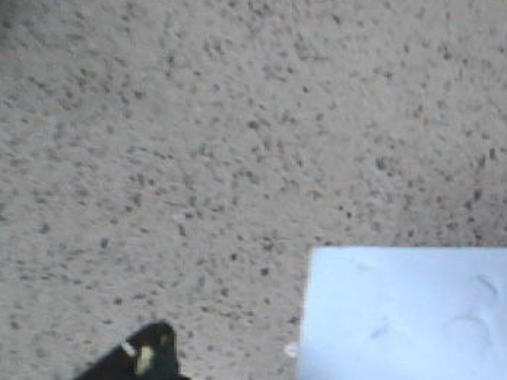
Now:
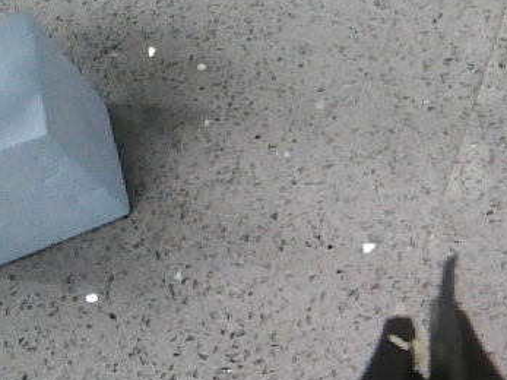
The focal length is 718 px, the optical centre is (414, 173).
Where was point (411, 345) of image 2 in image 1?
on the gripper
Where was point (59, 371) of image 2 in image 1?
out of view
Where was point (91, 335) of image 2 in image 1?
out of view
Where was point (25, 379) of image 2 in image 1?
out of view
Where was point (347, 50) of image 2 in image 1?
hidden
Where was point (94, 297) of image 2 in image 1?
out of view
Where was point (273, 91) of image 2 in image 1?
[225, 317]
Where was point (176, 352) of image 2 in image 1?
out of view
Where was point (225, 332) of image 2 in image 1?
out of view
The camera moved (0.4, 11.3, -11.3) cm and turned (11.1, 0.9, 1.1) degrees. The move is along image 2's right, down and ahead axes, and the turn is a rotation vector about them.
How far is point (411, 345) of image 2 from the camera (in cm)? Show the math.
Match in image 1: it moves with the camera, so can't triangulate
Depth ≈ 10.2 cm
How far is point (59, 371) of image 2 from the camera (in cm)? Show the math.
Match in image 1: out of view, so can't triangulate
Depth ≈ 25.2 cm
